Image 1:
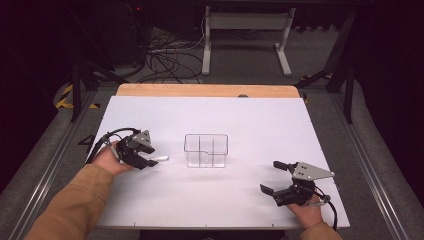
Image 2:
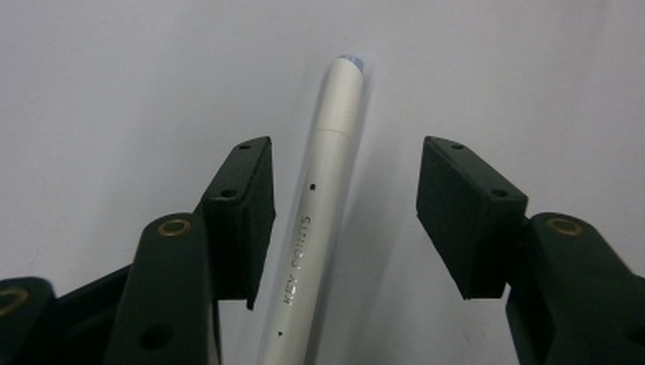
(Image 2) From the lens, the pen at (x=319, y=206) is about 12 cm away.
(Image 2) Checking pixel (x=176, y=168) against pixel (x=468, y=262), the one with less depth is pixel (x=468, y=262).
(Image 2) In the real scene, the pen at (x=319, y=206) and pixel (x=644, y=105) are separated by 13 cm, point to point.
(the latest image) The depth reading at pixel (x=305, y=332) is 12 cm.
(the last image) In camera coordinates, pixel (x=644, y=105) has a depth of 13 cm.
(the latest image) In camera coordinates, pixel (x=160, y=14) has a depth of 15 cm.
